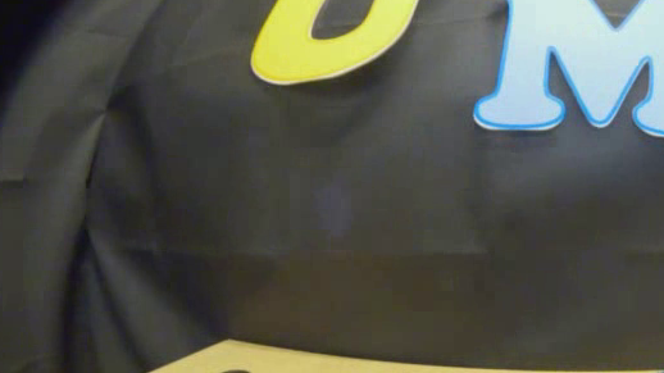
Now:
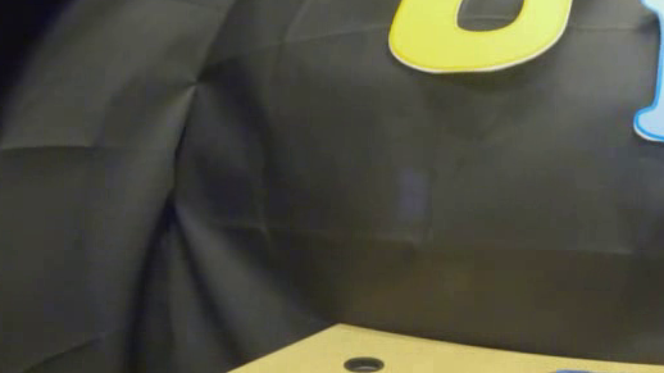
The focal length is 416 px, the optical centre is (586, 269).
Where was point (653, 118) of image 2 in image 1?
[494, 106]
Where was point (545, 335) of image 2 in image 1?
[403, 342]
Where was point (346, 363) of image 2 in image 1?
out of view
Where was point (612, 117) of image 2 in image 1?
[457, 110]
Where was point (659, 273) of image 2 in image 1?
[512, 271]
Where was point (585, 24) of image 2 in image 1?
[437, 19]
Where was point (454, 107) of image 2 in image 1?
[306, 115]
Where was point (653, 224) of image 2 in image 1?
[500, 219]
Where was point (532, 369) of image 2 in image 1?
out of view
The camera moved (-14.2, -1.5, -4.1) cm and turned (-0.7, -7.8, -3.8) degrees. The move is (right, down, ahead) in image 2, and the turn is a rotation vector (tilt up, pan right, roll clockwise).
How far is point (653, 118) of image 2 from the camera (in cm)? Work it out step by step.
In image 1: (494, 106)
Lens distortion: too large to triangulate
Estimated depth ≈ 61.1 cm
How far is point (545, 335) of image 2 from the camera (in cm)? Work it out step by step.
In image 1: (403, 342)
Lens distortion: too large to triangulate
Estimated depth ≈ 68.0 cm
